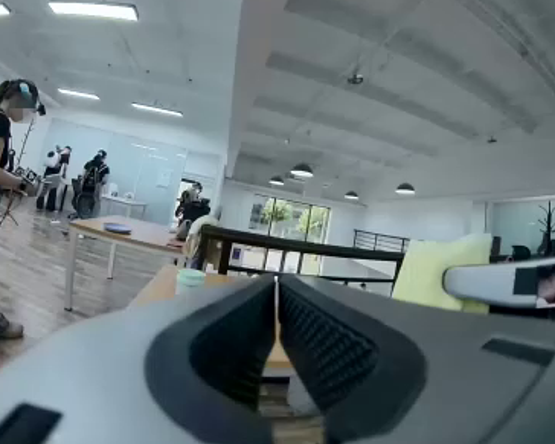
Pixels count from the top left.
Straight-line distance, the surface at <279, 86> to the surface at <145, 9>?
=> 2.70 m.
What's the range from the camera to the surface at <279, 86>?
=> 3.87 m.
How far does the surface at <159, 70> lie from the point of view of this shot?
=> 3.80 m.
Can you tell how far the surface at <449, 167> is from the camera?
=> 4.98 m.
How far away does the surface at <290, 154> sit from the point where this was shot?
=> 5.97 m.
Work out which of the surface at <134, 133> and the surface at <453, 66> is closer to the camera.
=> The surface at <453, 66>.
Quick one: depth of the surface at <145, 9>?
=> 2.10 m.
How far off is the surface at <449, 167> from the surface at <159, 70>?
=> 7.27 m.
